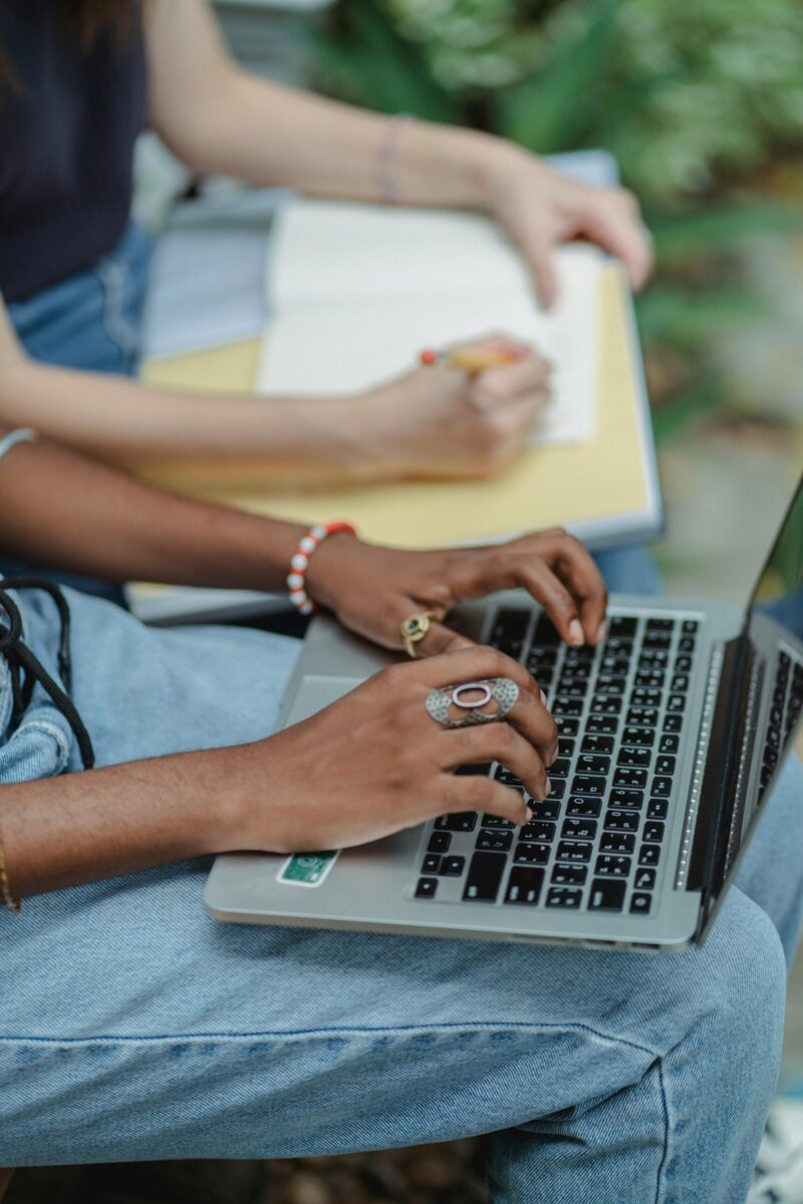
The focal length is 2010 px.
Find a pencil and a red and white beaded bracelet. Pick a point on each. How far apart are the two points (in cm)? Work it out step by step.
Pencil: at (470, 357), depth ≈ 130.1 cm
Red and white beaded bracelet: at (303, 562), depth ≈ 118.6 cm
Difference in the image plane ≈ 16.9 cm
Depth difference = 130.1 - 118.6 = 11.5 cm
Straight-line distance = √(difference in the image plane² + depth difference²) = √(16.9² + 11.5²) = 20.4 cm
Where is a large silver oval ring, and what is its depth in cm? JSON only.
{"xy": [472, 702], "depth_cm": 100.7}
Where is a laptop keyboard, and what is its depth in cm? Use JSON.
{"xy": [583, 776], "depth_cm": 105.3}
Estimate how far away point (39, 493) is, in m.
1.230
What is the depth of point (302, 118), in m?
1.532
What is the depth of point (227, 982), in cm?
102.2
